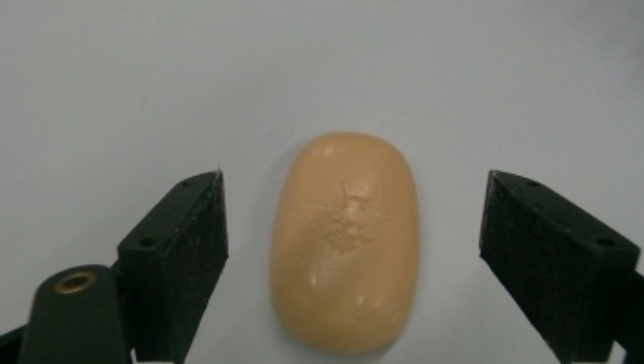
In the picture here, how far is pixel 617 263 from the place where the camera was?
6.7 cm

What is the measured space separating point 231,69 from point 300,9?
6.3cm

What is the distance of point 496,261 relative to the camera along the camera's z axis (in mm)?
94

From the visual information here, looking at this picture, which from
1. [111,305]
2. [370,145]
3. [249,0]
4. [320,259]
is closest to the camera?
[111,305]

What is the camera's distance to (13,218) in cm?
17.0

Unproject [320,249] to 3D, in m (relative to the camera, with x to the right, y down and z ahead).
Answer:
(-0.001, 0.025, 0.146)

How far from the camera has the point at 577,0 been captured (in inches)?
9.89

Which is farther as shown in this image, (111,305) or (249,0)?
(249,0)

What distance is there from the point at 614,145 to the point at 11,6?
35.1cm

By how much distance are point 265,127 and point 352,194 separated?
0.218ft

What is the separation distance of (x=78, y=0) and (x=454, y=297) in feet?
0.892

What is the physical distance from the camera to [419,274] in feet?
0.543

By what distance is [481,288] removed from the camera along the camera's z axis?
6.45 inches

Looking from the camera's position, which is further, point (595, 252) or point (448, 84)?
point (448, 84)

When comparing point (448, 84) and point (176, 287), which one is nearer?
point (176, 287)

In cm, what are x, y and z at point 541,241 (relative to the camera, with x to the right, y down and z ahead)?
(4.3, 1.2, 7.9)

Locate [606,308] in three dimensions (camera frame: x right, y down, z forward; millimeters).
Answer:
(49, 22, 69)

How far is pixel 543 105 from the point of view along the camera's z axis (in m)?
0.210

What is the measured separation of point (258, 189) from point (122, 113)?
0.279 feet

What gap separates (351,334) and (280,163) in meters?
0.084

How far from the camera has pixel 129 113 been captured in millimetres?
198

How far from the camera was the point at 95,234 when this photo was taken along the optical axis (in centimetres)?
16.8

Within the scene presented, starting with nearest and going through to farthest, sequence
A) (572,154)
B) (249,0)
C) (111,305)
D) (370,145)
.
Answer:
(111,305) < (370,145) < (572,154) < (249,0)
